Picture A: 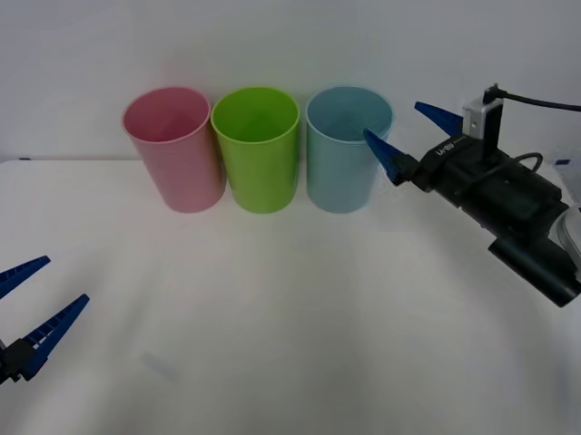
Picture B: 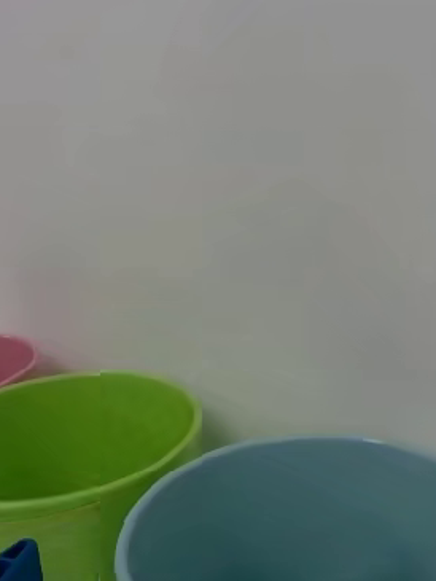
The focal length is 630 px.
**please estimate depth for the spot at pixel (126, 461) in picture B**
43 centimeters

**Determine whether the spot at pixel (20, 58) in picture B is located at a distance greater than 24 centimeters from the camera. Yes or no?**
yes

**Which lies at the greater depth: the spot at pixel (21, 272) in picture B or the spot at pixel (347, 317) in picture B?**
the spot at pixel (21, 272) in picture B

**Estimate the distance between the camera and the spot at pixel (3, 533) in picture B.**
29 centimeters

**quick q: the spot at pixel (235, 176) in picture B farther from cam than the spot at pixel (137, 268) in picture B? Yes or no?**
no

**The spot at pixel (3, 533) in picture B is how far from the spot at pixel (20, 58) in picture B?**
32 centimeters

